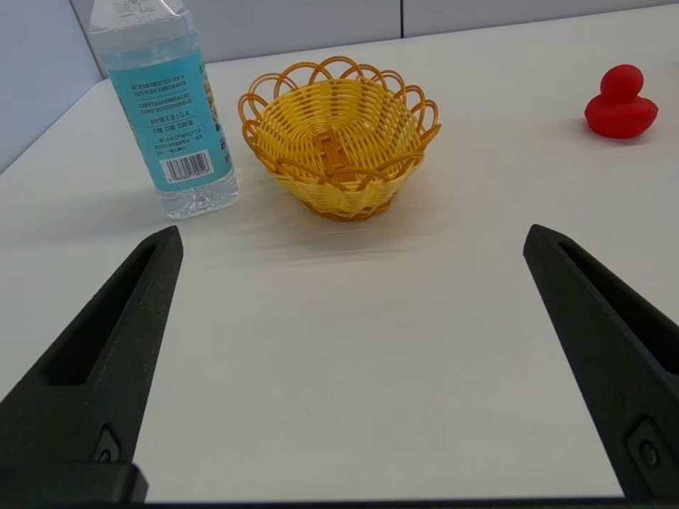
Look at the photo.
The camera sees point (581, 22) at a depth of 0.566 m.
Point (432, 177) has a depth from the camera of 0.332 m.
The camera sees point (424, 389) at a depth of 0.201 m.
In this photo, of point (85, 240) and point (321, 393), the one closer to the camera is point (321, 393).
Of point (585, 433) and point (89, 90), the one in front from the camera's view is point (585, 433).
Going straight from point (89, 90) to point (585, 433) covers 0.642 m.
